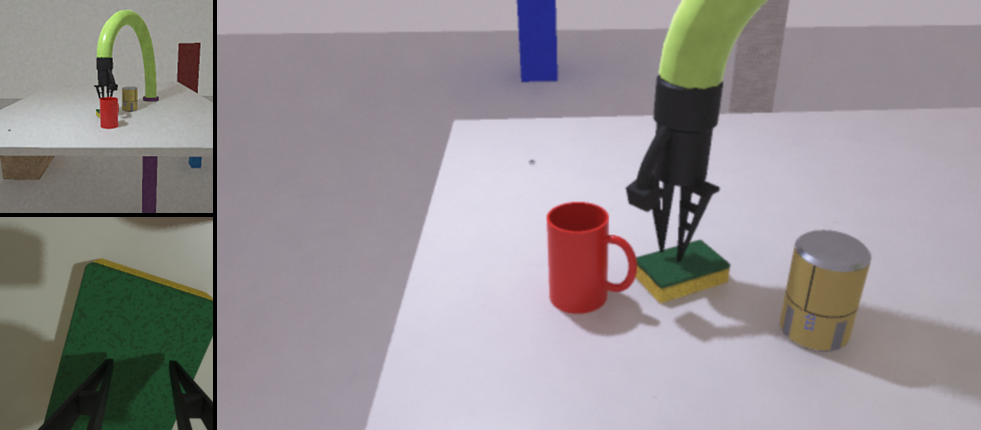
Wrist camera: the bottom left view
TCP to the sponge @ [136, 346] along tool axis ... 0.009 m
